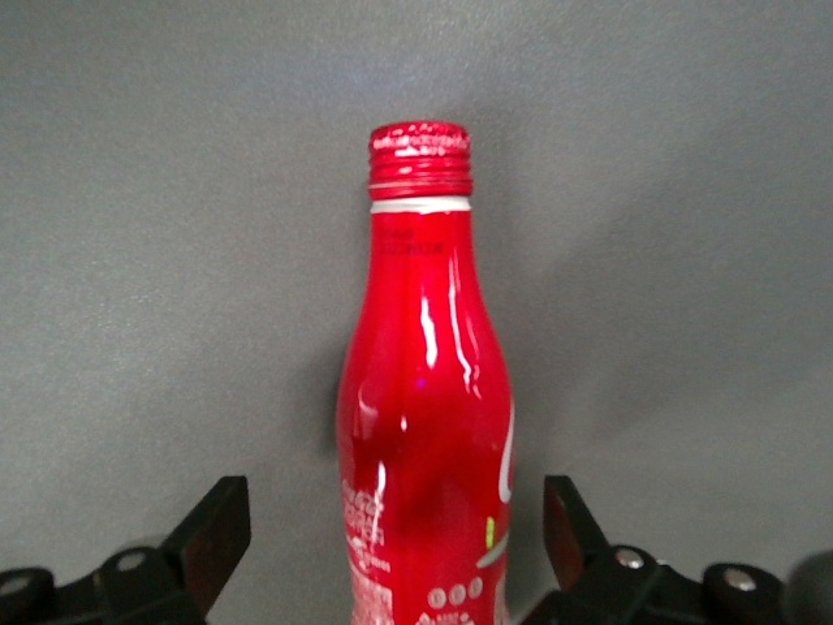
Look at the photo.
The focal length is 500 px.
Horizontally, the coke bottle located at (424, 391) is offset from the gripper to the right.
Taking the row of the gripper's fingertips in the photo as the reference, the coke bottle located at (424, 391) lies above it.
